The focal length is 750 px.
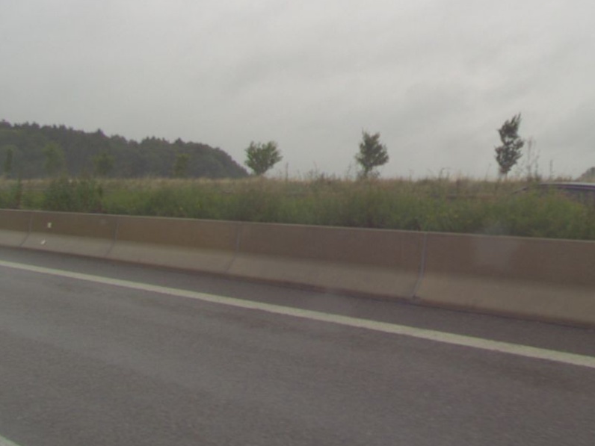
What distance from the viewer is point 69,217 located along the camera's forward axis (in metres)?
15.2

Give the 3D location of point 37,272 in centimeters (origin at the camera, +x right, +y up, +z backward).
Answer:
(-411, -74, -1276)

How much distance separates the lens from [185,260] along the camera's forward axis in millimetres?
11842

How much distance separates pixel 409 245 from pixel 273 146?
139 feet

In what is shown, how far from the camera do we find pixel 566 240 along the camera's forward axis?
7166 millimetres

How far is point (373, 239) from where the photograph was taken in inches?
360

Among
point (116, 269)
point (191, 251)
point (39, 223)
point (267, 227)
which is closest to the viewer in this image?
point (267, 227)

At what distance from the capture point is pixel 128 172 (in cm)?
1740

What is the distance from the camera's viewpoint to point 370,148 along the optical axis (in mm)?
43543

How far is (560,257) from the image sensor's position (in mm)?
7180

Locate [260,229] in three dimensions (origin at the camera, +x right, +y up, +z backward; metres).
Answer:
(-0.50, -0.08, -10.78)

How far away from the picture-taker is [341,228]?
9680 millimetres

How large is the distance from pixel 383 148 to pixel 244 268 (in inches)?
1314

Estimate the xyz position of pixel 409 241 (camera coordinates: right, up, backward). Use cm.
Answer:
(134, -22, -873)

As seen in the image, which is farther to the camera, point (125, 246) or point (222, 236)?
point (125, 246)

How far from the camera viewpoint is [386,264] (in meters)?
8.98

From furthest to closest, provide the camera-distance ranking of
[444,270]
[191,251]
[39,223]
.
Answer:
1. [39,223]
2. [191,251]
3. [444,270]

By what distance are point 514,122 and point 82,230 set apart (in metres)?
26.8

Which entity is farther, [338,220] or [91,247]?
[91,247]

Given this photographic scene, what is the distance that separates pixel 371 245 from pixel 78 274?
17.2ft

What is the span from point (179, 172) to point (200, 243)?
47553 millimetres

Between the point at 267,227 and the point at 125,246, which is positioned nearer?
the point at 267,227

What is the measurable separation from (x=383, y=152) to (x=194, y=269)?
32669mm
